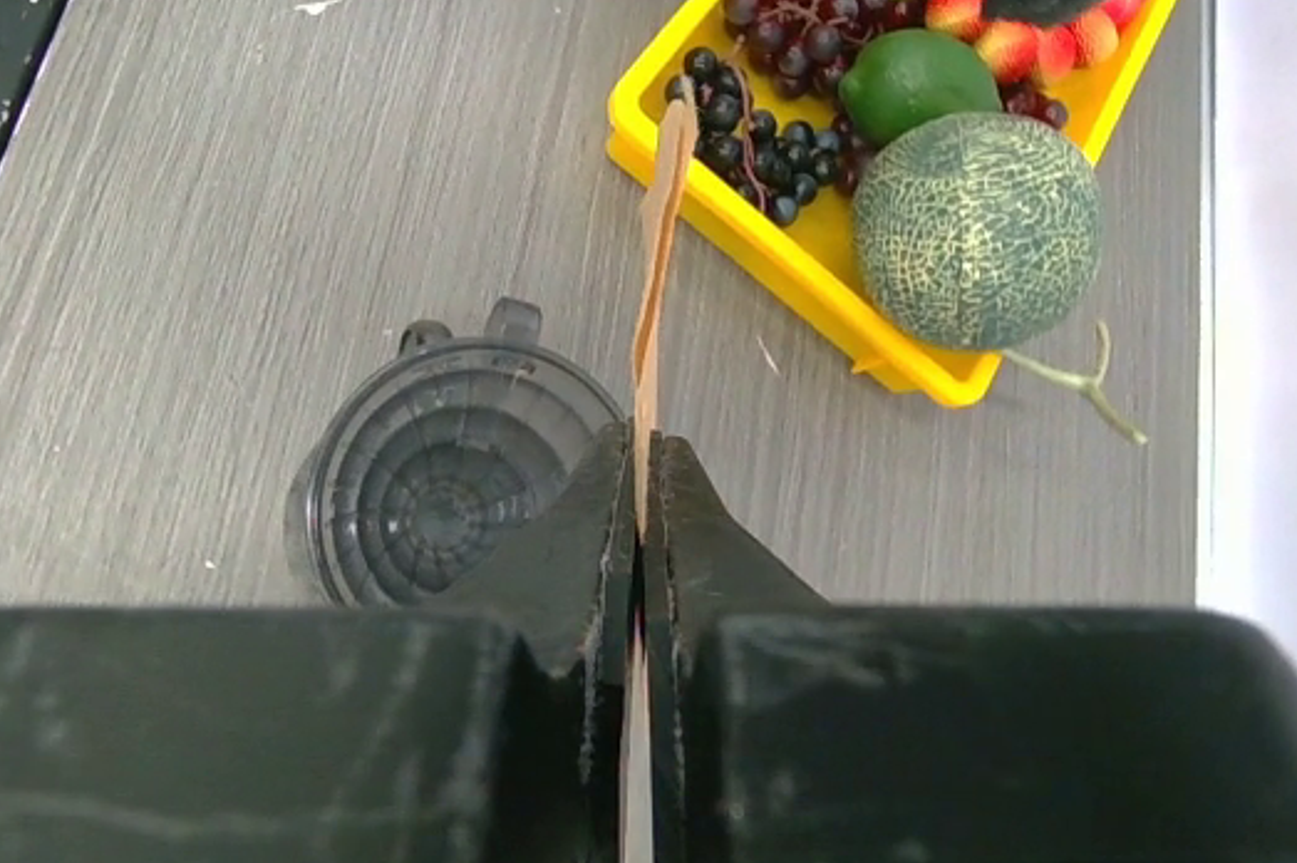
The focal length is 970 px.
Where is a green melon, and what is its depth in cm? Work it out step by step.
Location: (978, 214)
Edge pixels: (856, 241), (1103, 222)
Apparent span = √((1103 - 856)² + (241 - 222)²) = 248 px
Actual span ≈ 11.2 cm
Depth = focal length × actual span / apparent span = 970 × 11.2 / 248 = 43.8 cm
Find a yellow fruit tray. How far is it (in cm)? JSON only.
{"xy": [799, 264], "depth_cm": 48.1}
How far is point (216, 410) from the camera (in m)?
0.424
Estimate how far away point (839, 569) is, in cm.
52.3
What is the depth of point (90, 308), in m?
0.414
